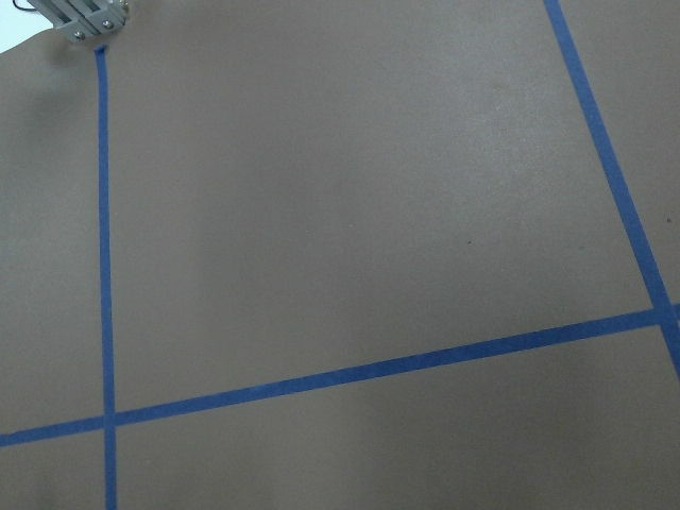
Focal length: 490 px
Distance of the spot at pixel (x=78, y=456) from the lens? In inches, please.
15.0 inches.

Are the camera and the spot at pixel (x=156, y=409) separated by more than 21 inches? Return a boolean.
False

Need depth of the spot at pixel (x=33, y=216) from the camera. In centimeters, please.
45.7 centimeters.

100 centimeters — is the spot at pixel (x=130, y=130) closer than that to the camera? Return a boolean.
True

